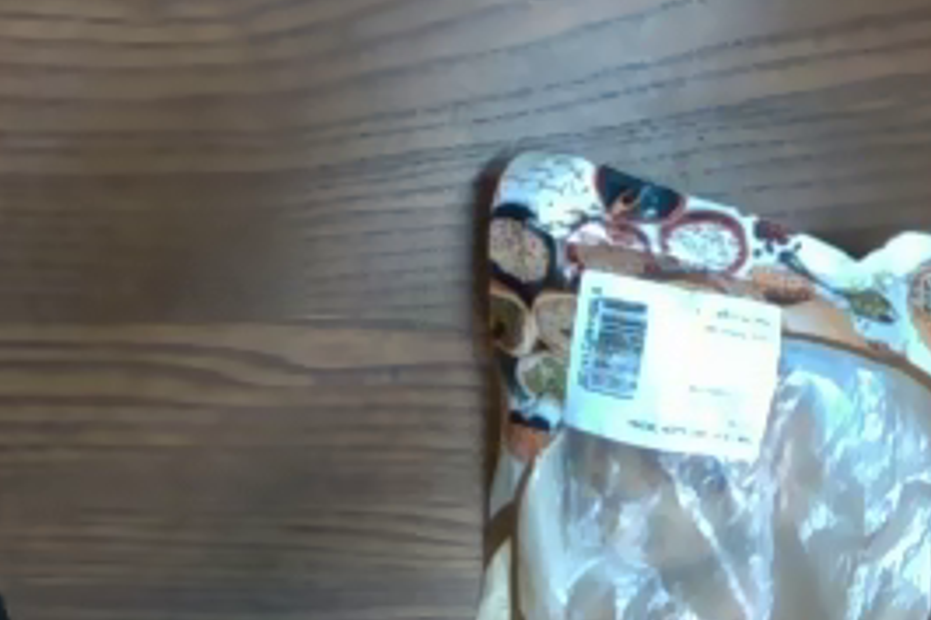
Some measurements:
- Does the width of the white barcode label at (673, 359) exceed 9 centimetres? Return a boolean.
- False
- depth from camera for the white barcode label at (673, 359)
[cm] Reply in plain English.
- It's roughly 27.1 centimetres from the lens.
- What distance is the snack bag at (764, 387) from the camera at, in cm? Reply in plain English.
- I'd estimate 27.1 centimetres.
